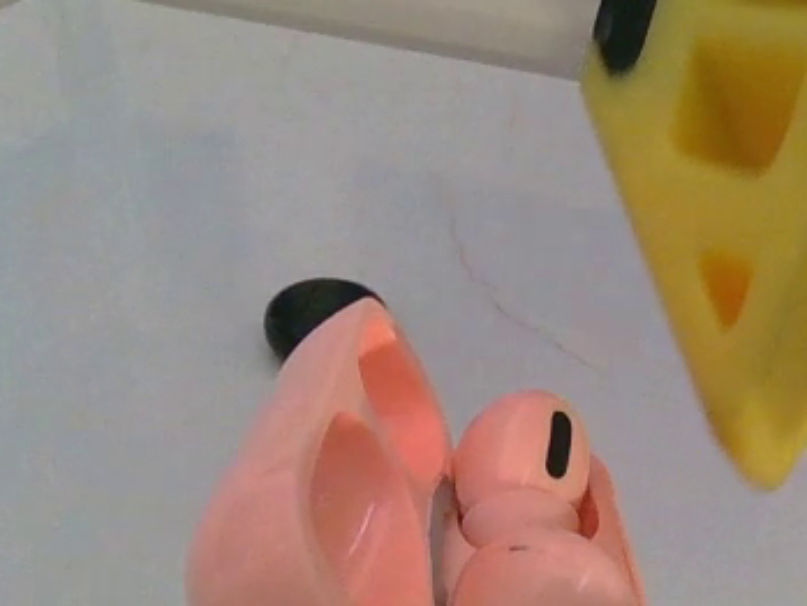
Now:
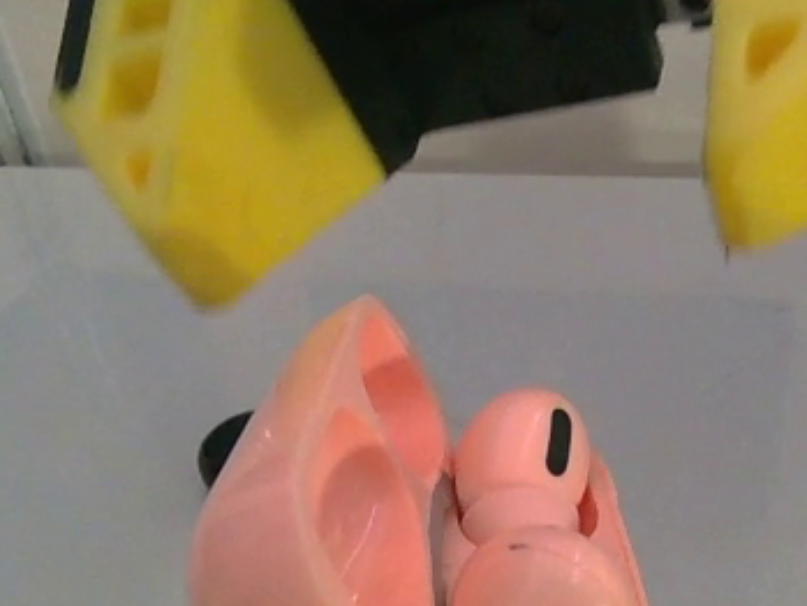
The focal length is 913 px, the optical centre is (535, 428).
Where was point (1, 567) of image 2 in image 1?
[52, 394]
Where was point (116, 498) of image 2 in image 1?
[172, 343]
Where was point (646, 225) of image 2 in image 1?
hidden
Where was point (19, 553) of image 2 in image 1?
[72, 383]
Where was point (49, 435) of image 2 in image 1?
[104, 270]
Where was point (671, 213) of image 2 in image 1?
hidden
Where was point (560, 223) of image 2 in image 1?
hidden
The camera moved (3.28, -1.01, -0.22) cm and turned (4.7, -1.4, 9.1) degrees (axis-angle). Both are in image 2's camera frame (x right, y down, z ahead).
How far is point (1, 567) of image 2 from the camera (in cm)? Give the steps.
In image 1: (52, 394)
Lens distortion: small
Corrected for the turn = (52, 394) rotated by (-4.7, 1.4, -9.1) degrees = (85, 543)
Disparity in x = 85 − 1 = 84 px
Pixels from centre = 85 − 535 = -450 px
Depth = (focal length × move right − pixels from centre × move ahead) / disparity = (913 × 3.28 − (-450) × (-0.22)) / 84 = (2994.64 − 99) / 84 = 2895.64 / 84 = 34.5 cm
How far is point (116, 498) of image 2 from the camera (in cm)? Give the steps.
In image 1: (172, 343)
Lens distortion: small
Corrected for the turn = (172, 343) rotated by (-4.7, 1.4, -9.1) degrees = (195, 474)
Disparity in x = 195 − 116 = 79 px
Pixels from centre = 195 − 535 = -340 px
Depth = (focal length × move right − pixels from centre × move ahead) / disparity = (913 × 3.28 − (-340) × (-0.22)) / 79 = (2994.64 − 74.8) / 79 = 2919.84 / 79 = 37.0 cm
